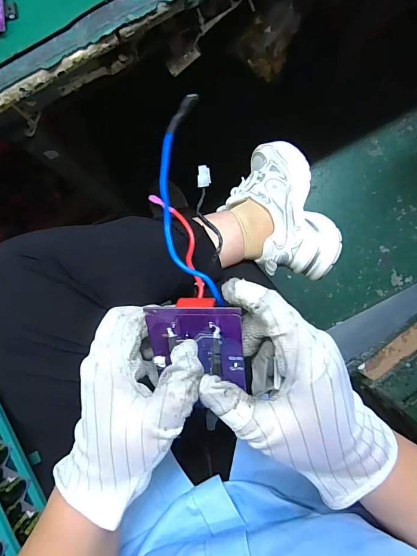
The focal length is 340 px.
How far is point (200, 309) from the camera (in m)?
0.238
